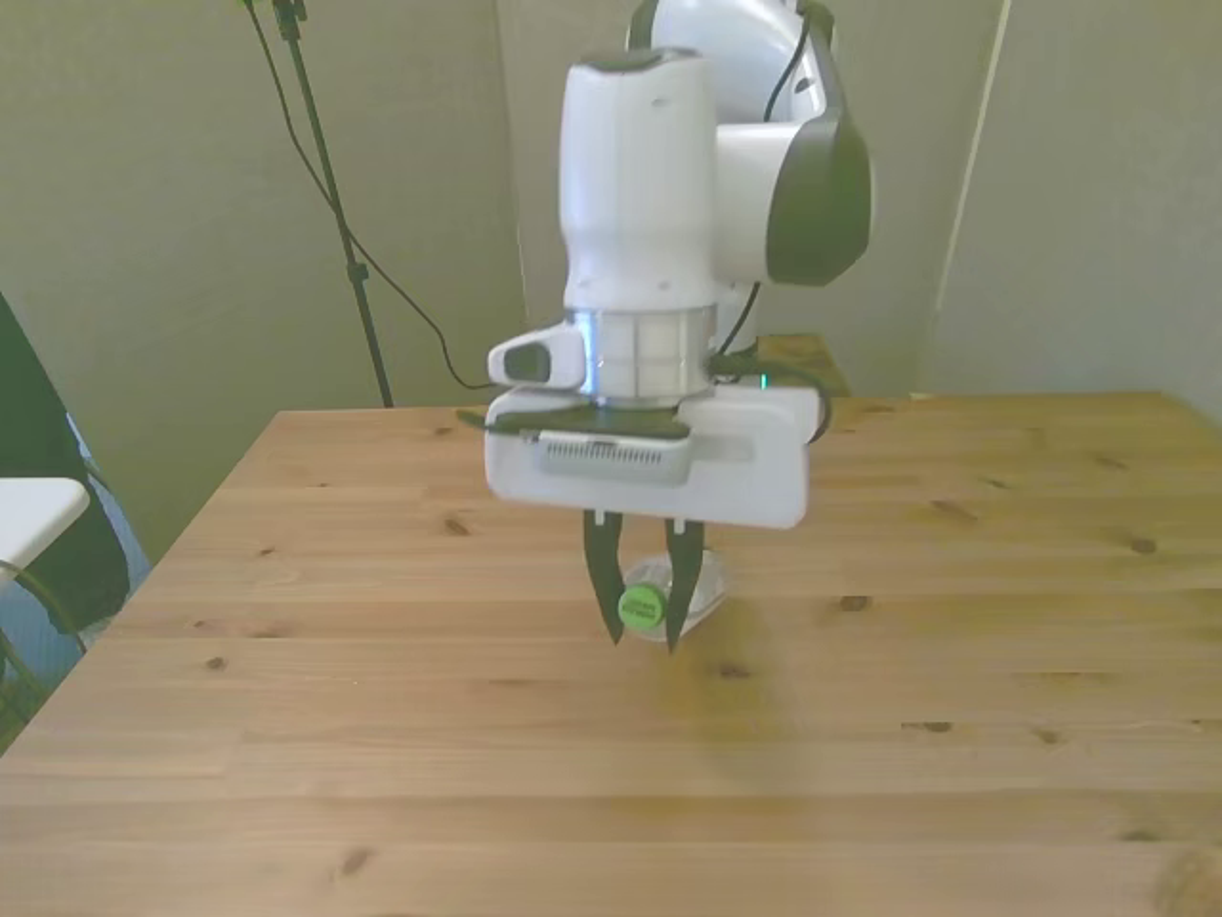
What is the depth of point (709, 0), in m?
0.56
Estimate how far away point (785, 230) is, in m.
0.44
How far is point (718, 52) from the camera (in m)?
0.57
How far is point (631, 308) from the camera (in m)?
0.39
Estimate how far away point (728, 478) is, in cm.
43.0
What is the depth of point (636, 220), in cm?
37.7
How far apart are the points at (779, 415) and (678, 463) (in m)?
0.07
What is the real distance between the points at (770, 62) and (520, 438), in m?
0.34
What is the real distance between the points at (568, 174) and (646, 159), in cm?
4.6
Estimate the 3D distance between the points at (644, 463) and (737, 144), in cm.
19.9
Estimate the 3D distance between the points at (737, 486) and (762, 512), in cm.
2.1
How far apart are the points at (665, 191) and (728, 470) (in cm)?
15.6
